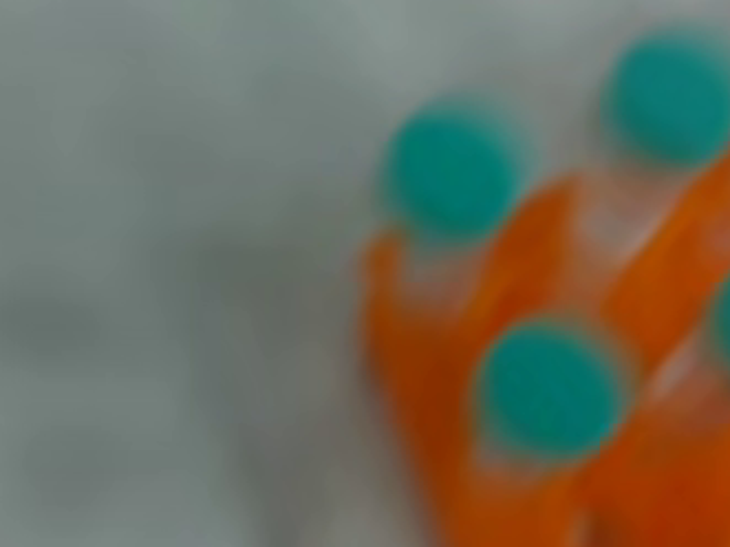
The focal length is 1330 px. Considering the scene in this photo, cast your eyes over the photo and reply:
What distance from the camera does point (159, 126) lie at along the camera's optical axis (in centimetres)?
29.4

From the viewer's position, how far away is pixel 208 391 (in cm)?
27.4

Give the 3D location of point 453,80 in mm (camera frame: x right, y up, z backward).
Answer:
(21, 46, -317)

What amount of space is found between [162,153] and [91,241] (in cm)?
2.5

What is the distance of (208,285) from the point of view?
0.922 ft

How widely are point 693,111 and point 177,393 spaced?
4.68 inches

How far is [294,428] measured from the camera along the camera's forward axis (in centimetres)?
27.2

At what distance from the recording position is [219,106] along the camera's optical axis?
298 mm

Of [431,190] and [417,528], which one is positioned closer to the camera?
[431,190]

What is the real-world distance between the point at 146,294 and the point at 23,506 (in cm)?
4.9

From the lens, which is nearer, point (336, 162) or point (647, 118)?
point (647, 118)

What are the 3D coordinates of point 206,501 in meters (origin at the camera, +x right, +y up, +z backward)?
(-0.032, -0.046, -0.267)

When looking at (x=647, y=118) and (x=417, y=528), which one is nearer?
(x=647, y=118)

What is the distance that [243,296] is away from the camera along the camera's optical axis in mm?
280

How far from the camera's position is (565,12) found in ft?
1.074

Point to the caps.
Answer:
(550, 387)

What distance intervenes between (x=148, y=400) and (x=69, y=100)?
2.78 inches

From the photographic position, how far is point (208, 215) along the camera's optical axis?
0.286m
